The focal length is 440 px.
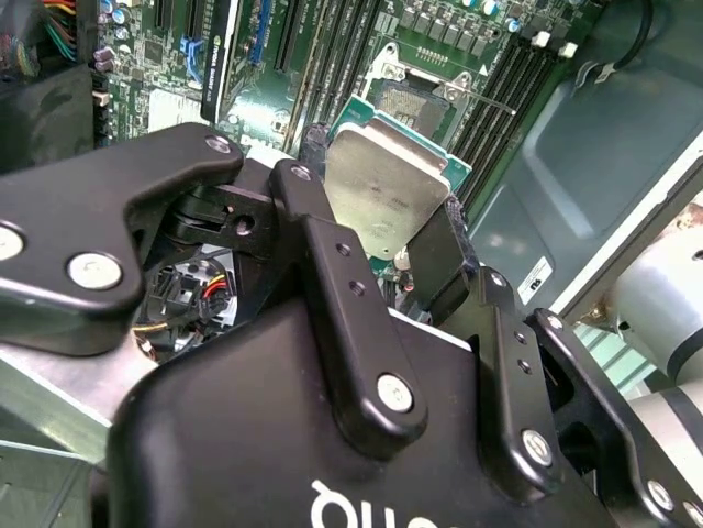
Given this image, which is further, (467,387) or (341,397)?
(467,387)

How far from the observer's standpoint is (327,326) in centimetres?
7.5

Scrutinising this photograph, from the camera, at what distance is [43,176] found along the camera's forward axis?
0.069 metres

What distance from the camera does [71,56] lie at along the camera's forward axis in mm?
278

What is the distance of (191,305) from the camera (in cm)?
34.2

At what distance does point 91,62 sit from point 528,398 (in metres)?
0.340

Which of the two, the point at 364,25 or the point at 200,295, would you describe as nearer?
the point at 364,25

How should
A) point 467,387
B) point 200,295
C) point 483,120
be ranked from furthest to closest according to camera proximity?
point 200,295
point 483,120
point 467,387

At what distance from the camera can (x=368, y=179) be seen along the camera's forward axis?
14.3cm

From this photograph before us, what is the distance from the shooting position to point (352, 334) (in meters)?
0.071

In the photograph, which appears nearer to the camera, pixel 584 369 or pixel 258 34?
pixel 584 369

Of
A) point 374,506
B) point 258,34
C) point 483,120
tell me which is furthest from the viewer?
point 483,120

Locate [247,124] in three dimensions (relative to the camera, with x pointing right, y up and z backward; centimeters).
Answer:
(-7.6, 10.4, -32.8)

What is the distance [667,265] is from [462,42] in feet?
0.898

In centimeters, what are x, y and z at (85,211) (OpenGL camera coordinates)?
(-4.2, 0.8, -6.8)

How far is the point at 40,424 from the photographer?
63mm

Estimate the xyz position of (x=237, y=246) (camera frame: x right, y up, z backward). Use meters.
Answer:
(-0.028, 0.004, -0.109)

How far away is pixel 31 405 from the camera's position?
0.201ft

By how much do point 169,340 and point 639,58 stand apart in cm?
37.6

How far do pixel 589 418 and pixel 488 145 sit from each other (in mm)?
262

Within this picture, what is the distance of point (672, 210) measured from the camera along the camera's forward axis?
193mm

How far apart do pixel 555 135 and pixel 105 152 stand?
29.5 centimetres
